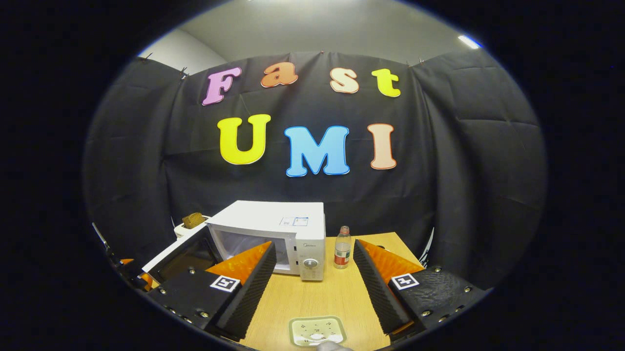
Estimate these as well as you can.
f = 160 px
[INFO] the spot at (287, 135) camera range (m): 0.796
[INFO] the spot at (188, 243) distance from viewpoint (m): 0.315
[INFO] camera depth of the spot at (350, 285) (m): 0.419
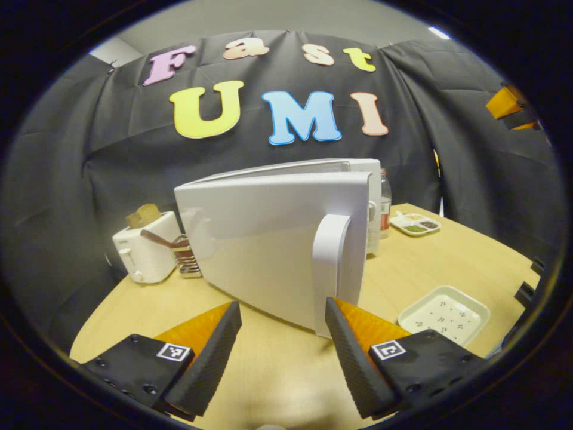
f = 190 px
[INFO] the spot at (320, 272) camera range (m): 0.150
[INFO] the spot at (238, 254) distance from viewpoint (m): 0.263
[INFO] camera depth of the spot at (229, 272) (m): 0.304
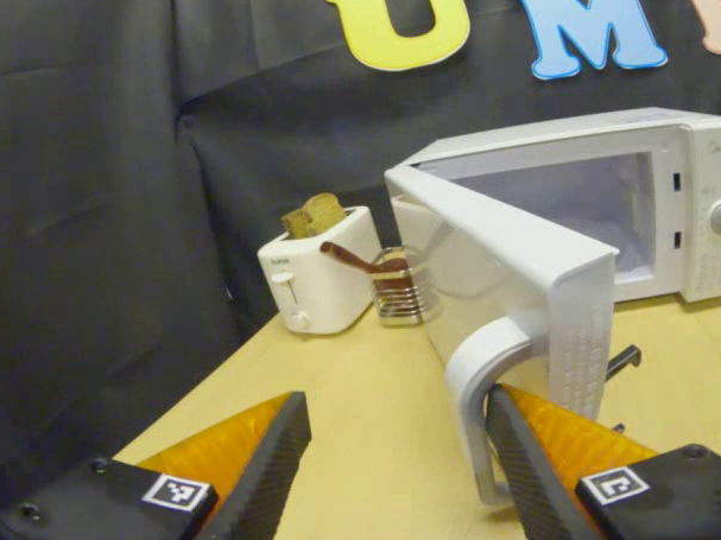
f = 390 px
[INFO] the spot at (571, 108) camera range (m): 0.669
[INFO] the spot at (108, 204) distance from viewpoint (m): 0.735
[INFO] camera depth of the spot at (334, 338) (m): 0.612
